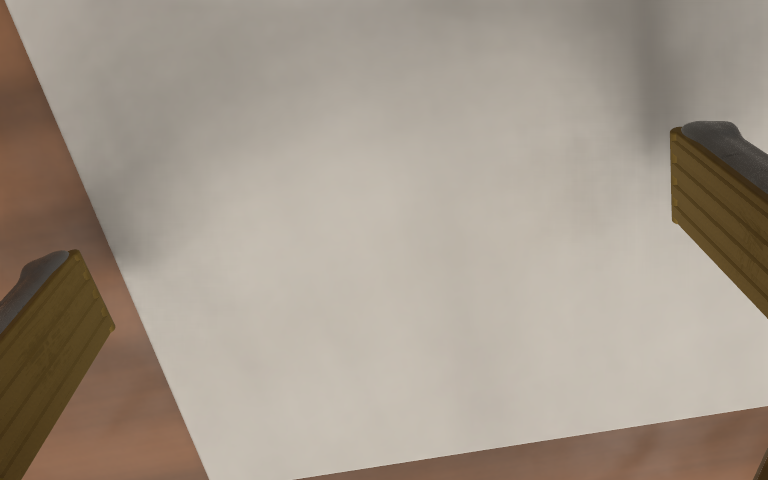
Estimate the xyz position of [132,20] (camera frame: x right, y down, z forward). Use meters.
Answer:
(-0.060, -0.052, 0.165)

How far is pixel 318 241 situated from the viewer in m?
0.193

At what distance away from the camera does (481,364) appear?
21.3 centimetres

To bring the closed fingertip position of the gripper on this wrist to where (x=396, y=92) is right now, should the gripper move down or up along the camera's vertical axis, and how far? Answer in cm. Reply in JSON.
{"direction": "up", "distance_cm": 3.5}

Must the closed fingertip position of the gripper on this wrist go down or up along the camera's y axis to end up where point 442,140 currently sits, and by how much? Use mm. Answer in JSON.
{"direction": "up", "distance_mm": 24}

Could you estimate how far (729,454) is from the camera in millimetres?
235

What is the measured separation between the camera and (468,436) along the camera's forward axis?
0.742 feet

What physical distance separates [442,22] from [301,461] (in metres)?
0.147

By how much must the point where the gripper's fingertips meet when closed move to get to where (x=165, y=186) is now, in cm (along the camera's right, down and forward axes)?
(-5.6, -1.2, 1.2)

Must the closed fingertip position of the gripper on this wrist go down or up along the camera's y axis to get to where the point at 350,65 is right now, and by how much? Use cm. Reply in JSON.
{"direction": "up", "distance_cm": 4.1}

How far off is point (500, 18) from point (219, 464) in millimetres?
165

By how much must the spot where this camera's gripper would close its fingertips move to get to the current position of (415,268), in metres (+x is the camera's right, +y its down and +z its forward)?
(0.011, 0.010, 0.025)

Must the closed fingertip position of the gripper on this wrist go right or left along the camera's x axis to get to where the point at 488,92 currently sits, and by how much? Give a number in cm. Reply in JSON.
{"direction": "right", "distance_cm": 2.9}

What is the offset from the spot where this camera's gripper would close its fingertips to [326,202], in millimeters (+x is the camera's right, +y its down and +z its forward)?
(-13, -8, 15)

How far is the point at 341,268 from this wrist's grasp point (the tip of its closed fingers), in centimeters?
2.8

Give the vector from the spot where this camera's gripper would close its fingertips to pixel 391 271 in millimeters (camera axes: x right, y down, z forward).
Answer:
(5, 11, 25)

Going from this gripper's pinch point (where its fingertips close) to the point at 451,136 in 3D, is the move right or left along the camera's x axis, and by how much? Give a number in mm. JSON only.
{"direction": "right", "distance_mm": 20}

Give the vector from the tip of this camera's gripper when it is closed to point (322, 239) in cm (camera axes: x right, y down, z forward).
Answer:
(-1.5, 0.2, 2.0)

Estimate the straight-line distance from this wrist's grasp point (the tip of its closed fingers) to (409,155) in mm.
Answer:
24

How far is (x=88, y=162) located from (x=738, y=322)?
0.625 feet
